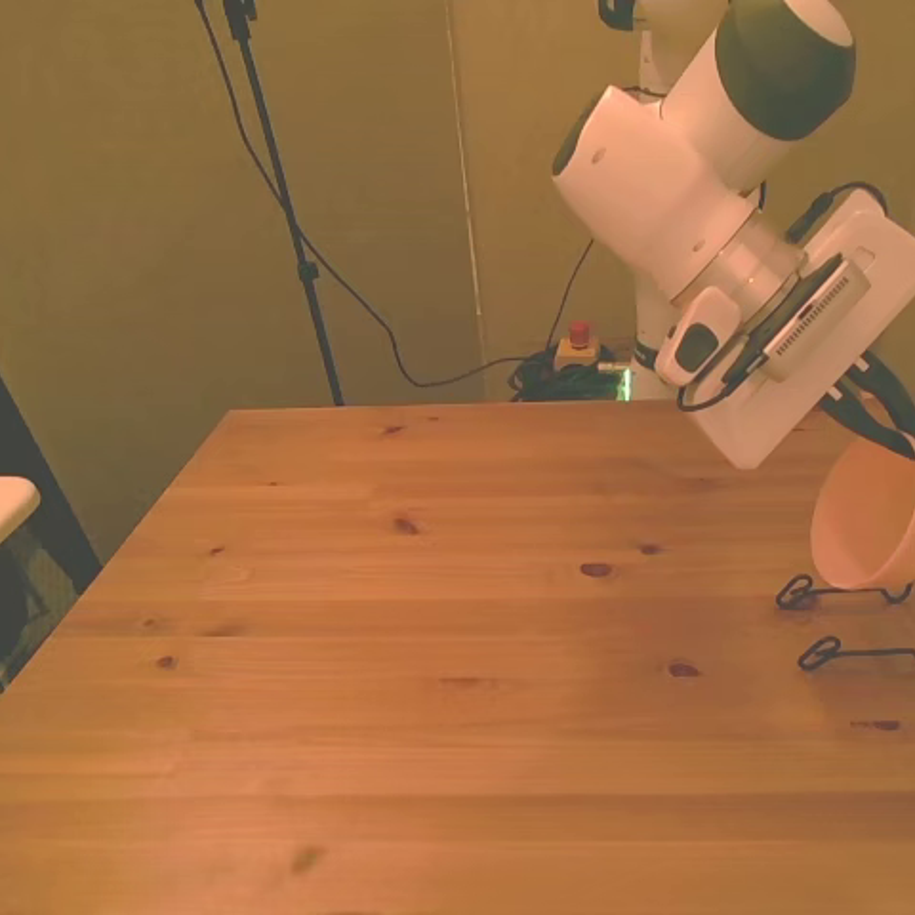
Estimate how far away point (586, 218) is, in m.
0.518
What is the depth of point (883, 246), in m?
0.514
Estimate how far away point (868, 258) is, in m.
0.518
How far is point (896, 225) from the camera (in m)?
0.512
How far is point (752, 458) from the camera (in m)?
0.537
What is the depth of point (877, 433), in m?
0.540
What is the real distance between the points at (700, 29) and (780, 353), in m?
0.338
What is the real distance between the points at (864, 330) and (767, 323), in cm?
7.1
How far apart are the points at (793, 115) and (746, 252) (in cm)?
9.3
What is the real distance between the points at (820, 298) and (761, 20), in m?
0.179
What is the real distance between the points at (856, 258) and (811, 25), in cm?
14.8
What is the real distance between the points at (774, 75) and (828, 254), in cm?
12.0
